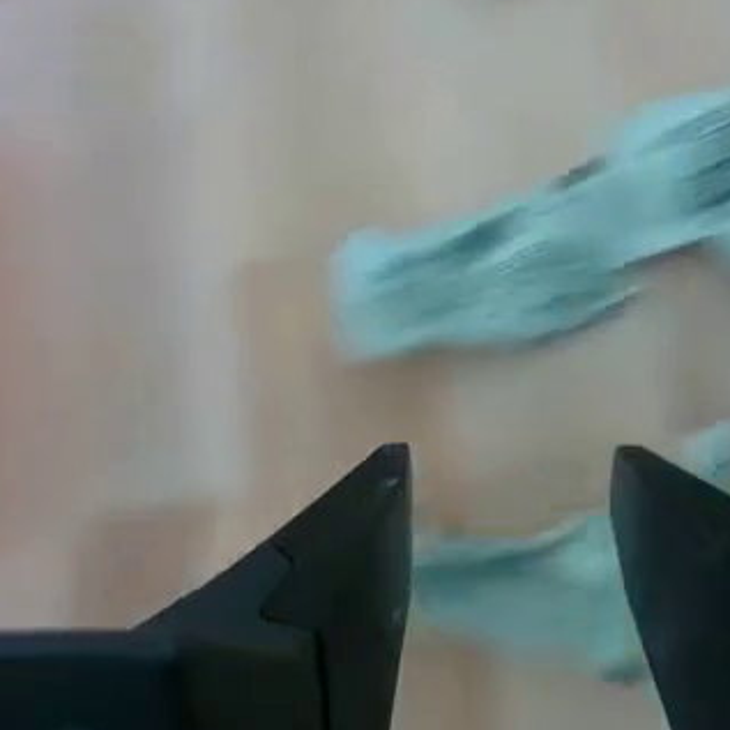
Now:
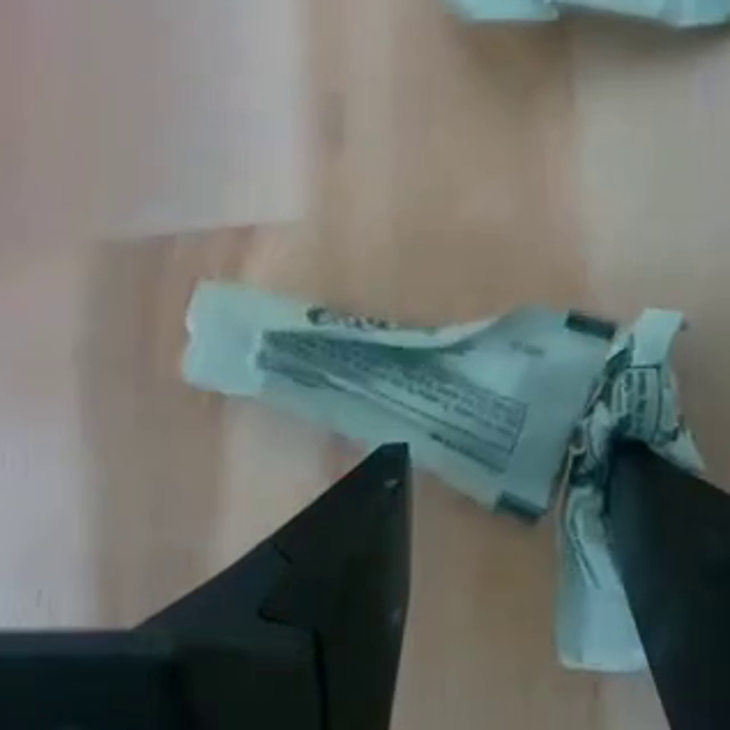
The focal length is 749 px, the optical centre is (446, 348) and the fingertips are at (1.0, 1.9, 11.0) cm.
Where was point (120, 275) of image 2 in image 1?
[104, 549]
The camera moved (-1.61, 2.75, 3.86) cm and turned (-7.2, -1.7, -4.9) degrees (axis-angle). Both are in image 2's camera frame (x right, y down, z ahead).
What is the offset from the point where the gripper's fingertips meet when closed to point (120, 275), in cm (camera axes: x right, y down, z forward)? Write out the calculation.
In image 1: (104, 549)
Lens distortion: small
Without the rotation = (104, 549) rotated by (7.2, 1.7, 4.9) degrees = (127, 421)
Parallax in y = 421 − 275 = 146 px
Pixels from centre = 421 − 348 = 73 px
Depth = (focal length × move down − pixels from centre × move ahead) / parallax = (749 × 2.75 − 73 × 3.86) / 146 = (2059.75 − 281.78) / 146 = 1777.97 / 146 = 12.2 cm
Right of the camera = (x − centre x) × depth / focal length = (120 − 446) × 12.2 / 749 = -5.3 cm
Down from the camera = (y − centre y) × depth / focal length = (275 − 348) × 12.2 / 749 = -1.2 cm
Offset = (right, down, depth) − fingertips = (-5.3, -1.2, 12.2) − (1.0, 1.9, 11.0) = (-6.3, -3.1, 1.2) cm
Between the fingers? no
